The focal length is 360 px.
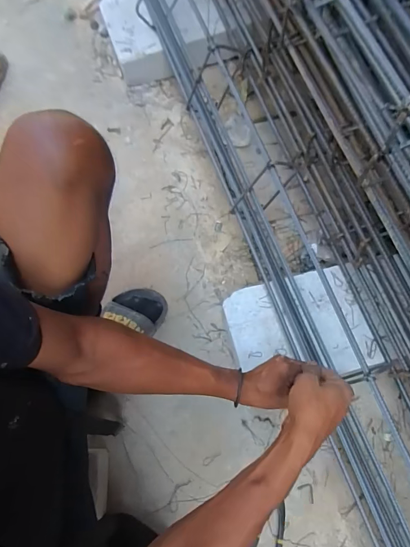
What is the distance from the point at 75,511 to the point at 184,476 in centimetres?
25.8

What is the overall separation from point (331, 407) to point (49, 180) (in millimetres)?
378

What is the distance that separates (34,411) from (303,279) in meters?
0.500

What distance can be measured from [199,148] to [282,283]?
40.0 cm

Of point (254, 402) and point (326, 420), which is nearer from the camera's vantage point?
point (326, 420)

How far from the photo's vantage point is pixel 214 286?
29.85 inches

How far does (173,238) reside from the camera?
2.633 feet

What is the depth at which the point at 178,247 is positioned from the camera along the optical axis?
79.4 centimetres

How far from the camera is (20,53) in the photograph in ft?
3.112

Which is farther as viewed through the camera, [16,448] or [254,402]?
[254,402]

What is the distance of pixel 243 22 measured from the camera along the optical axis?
2.808 ft

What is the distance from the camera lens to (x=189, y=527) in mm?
332

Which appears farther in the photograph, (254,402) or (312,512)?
(312,512)

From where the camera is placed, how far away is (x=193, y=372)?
46.3 centimetres

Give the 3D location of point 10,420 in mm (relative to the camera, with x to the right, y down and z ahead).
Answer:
(-190, 147, 350)

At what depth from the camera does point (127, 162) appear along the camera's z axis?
87.8cm

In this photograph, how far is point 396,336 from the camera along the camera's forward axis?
626 millimetres

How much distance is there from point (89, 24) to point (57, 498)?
3.501 feet

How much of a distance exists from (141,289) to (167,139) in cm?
37.7

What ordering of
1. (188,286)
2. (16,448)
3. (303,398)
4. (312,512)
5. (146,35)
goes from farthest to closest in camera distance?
1. (146,35)
2. (188,286)
3. (312,512)
4. (303,398)
5. (16,448)

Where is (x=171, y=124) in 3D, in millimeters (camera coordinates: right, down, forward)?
(-76, -346, 908)

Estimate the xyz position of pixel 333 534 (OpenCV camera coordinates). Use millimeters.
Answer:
(227, 462, 578)

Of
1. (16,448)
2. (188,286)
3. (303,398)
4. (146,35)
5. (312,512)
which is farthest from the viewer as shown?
(146,35)
